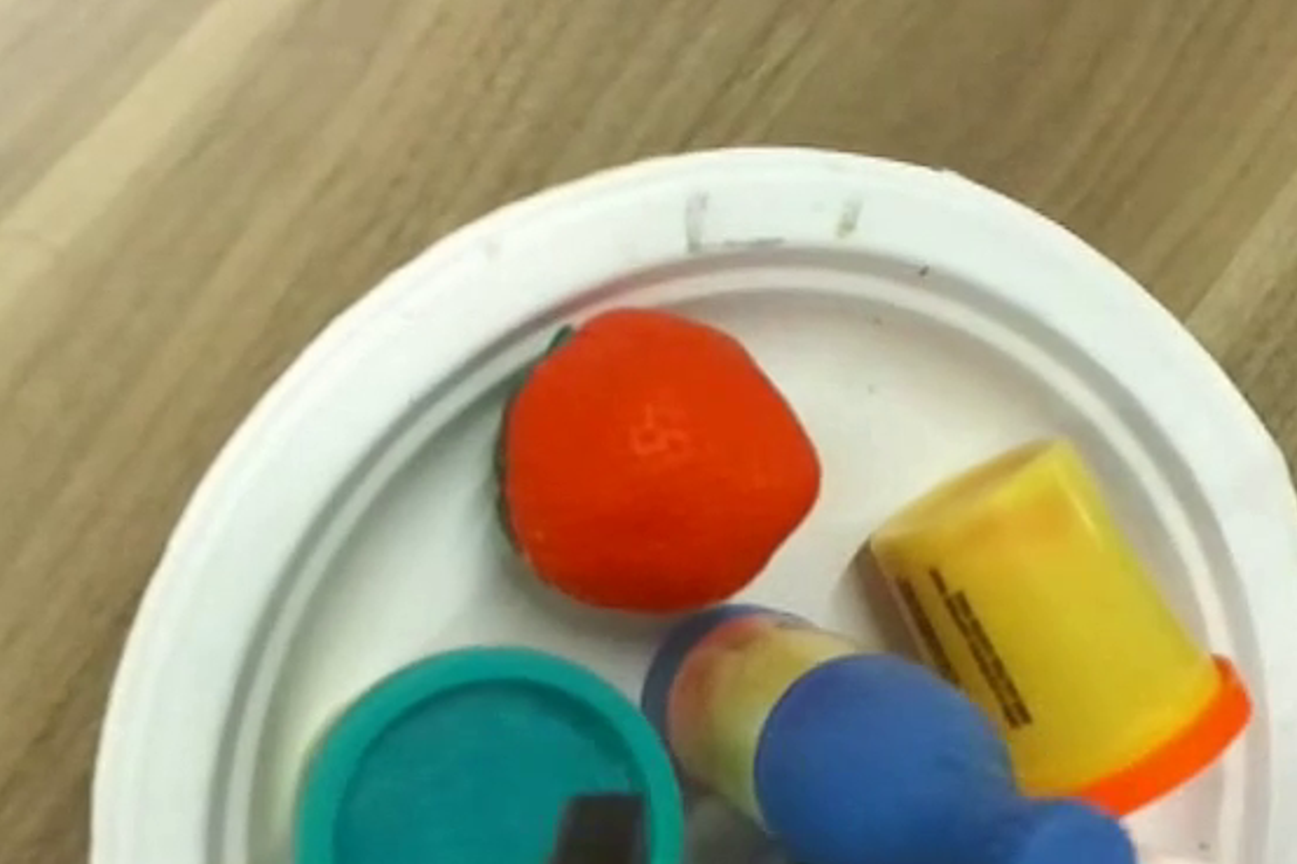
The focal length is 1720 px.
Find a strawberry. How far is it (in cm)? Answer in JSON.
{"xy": [654, 464], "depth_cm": 24.0}
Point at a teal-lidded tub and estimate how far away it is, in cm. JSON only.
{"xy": [481, 808], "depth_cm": 22.3}
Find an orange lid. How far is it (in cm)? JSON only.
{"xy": [1176, 750], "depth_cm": 27.2}
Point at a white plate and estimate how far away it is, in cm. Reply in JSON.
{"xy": [783, 190], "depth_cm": 26.7}
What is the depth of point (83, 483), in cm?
25.1
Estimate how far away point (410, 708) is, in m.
0.219
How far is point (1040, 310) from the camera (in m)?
0.289
